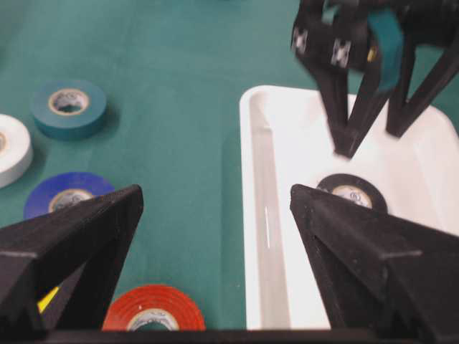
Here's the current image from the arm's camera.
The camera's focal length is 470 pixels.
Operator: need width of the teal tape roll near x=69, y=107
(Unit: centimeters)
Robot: 6.6 centimeters.
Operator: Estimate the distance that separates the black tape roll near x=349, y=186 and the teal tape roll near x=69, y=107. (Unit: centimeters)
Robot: 27.7 centimeters.
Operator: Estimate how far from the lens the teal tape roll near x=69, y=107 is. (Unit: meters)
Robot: 0.453 meters.
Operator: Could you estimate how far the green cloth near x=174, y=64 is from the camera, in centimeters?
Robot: 52.9 centimeters.
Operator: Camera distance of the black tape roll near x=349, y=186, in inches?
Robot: 16.7 inches.
